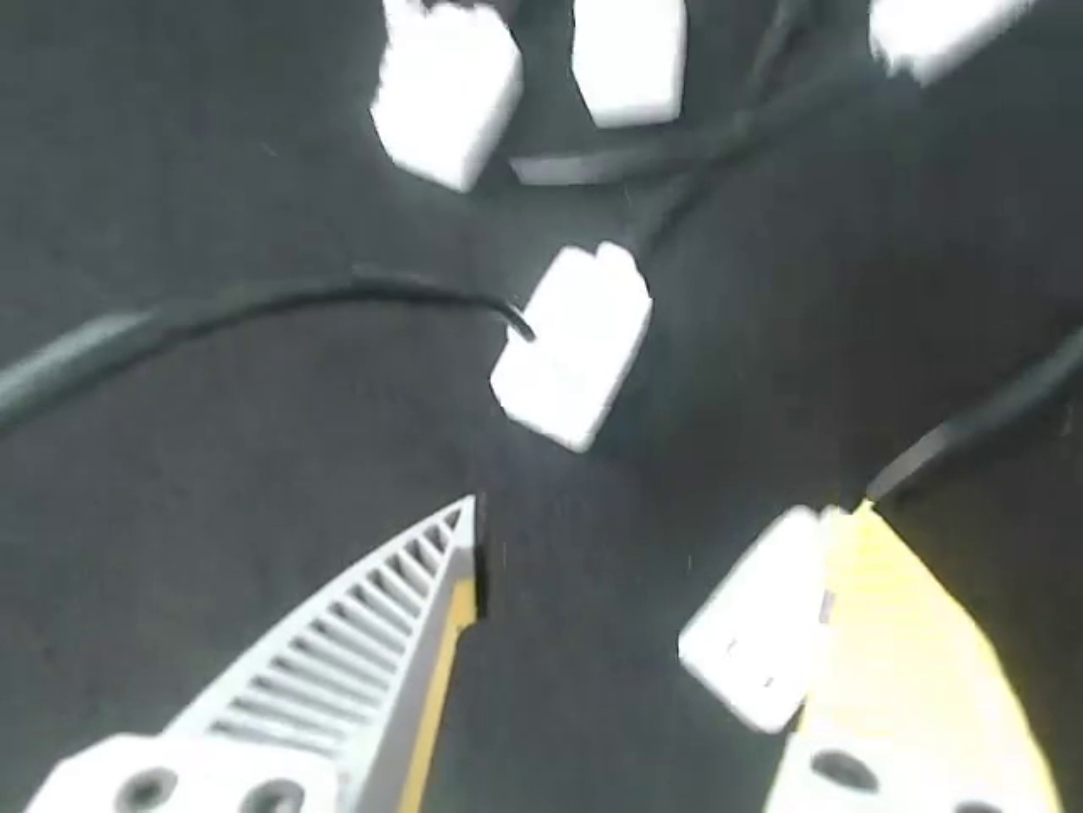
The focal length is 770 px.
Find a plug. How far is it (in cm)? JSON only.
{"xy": [554, 381], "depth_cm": 22.2}
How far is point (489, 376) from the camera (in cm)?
24.5
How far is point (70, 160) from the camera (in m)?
0.28
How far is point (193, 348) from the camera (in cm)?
25.5
